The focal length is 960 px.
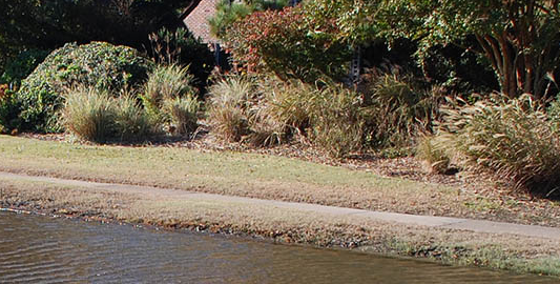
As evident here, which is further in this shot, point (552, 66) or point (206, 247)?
point (552, 66)

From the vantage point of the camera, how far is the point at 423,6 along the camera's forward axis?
59.8 feet

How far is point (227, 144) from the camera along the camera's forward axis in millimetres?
21037

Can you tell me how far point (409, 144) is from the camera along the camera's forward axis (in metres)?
19.7

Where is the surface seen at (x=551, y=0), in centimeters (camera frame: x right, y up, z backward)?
(497, 260, -1873)

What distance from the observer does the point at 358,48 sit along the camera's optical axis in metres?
23.7

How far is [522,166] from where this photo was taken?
50.1 feet

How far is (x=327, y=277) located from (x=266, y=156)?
963 cm

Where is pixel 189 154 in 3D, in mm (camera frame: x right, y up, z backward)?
(-1870, -248, -19870)

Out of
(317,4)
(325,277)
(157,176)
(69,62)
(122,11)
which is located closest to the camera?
(325,277)

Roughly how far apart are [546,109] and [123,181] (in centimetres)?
812

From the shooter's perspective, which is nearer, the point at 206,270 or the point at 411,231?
the point at 206,270

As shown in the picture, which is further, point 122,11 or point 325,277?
point 122,11

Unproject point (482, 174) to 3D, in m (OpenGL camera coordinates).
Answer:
(3.25, -0.53, -16.05)

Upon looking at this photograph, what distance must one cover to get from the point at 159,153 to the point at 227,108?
2052 millimetres

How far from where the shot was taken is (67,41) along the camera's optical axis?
1294 inches

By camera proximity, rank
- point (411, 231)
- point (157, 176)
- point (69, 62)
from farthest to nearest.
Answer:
point (69, 62) > point (157, 176) > point (411, 231)

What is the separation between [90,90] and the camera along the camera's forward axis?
23183 millimetres

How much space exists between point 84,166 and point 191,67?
12591 millimetres

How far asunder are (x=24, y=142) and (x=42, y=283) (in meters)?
13.1

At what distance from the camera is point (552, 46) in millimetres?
21563

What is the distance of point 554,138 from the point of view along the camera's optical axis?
1558cm

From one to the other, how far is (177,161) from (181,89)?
5.38 meters
